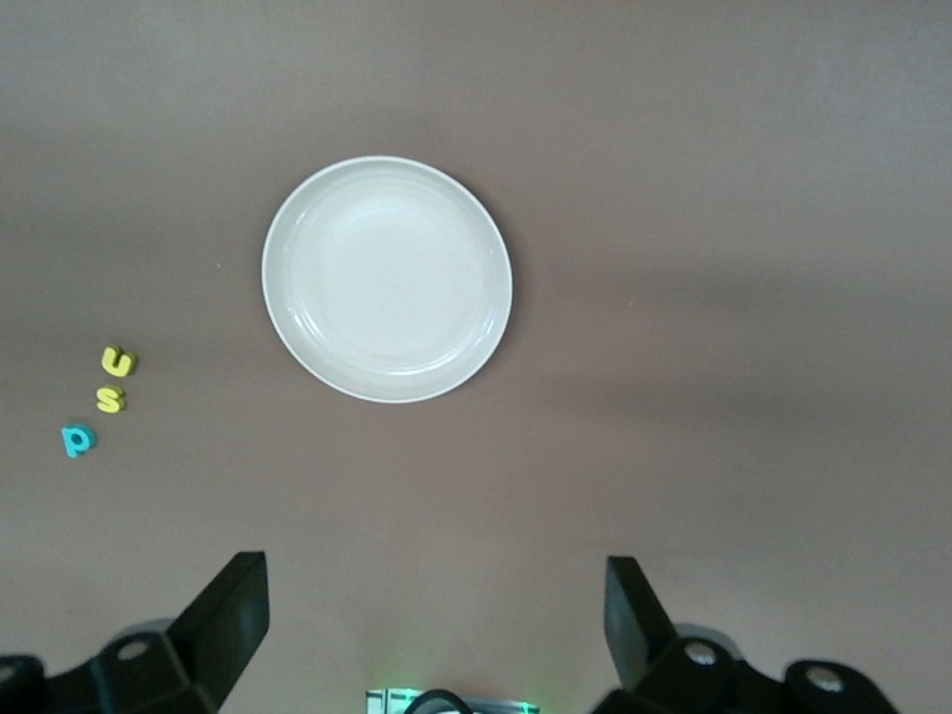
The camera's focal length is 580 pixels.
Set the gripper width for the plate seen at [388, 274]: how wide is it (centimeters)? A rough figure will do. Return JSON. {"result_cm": 20}
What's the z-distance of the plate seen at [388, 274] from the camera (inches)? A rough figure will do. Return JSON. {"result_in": 19}
